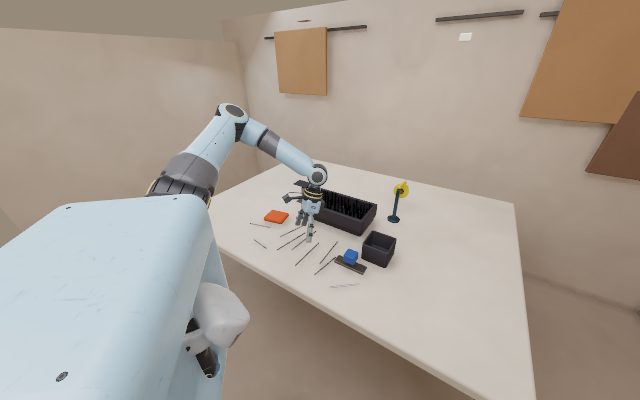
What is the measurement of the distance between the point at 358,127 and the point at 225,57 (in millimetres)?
1535

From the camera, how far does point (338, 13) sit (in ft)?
5.918

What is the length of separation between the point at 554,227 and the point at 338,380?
177.8 centimetres

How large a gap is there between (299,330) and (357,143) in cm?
160.8

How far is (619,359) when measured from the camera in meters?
1.358

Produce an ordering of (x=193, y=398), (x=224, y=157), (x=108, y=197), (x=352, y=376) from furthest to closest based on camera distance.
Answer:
1. (x=108, y=197)
2. (x=352, y=376)
3. (x=224, y=157)
4. (x=193, y=398)

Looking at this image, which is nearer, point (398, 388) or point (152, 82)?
point (398, 388)

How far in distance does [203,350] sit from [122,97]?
2197 mm

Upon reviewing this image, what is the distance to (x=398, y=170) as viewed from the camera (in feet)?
6.859

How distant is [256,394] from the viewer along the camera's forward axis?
124.3 centimetres

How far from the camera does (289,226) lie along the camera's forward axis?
1283 millimetres

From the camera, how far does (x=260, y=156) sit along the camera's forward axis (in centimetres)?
302.4

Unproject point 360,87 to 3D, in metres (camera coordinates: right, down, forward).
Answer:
(0.338, -0.939, 1.956)

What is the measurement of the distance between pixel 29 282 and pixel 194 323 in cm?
17.5

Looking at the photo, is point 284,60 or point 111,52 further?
point 284,60

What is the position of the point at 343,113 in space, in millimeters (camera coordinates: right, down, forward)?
(215, -790, 2140)

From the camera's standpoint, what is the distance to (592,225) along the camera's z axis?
1.532 metres

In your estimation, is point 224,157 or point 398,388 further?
point 398,388

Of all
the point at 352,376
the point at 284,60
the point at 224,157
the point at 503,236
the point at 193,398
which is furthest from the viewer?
the point at 284,60

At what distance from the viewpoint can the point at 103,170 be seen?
5.883 ft

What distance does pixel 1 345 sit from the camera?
169mm

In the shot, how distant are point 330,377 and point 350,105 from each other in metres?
1.989

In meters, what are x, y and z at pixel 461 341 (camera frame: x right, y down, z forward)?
(0.451, 0.451, 0.747)
